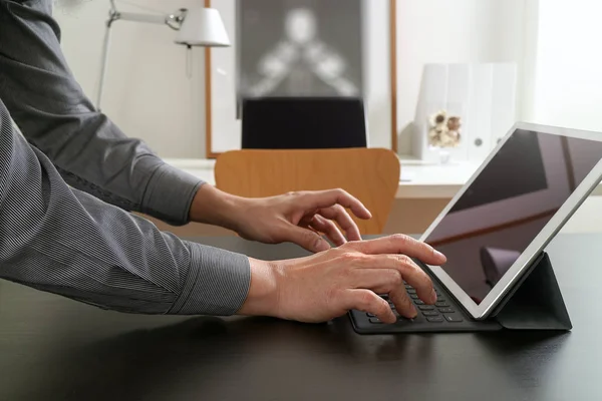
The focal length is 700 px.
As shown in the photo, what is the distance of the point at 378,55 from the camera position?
8.91ft

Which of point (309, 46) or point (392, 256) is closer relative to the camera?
point (392, 256)

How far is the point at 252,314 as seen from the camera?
2.16 feet

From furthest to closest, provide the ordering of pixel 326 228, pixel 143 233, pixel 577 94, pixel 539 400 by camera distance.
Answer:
pixel 577 94 > pixel 326 228 > pixel 143 233 > pixel 539 400

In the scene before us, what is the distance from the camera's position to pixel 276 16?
271 centimetres

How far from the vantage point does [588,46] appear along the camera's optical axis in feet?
7.52

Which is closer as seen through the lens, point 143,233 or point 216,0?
point 143,233

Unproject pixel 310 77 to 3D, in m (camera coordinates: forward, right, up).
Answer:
(2.72, 0.04, 0.48)

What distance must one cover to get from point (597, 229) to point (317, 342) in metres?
2.10

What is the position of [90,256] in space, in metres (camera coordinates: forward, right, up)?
(0.57, -0.17, -0.05)

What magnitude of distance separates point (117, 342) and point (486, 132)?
7.10 feet

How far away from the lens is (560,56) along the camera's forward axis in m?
2.42

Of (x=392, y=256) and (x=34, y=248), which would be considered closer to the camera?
(x=34, y=248)

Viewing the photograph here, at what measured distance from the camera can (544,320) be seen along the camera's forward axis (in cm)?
63

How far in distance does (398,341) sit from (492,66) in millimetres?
2098

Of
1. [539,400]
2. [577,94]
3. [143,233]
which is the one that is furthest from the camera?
[577,94]

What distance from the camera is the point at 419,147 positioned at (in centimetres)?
261

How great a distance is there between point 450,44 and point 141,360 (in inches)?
96.2

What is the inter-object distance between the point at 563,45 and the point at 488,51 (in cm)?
41

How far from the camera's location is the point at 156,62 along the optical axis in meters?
2.72

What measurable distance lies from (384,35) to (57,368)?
236cm

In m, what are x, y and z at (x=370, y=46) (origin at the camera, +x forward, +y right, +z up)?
(2.71, 0.27, 0.60)

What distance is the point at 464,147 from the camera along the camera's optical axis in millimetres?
2543
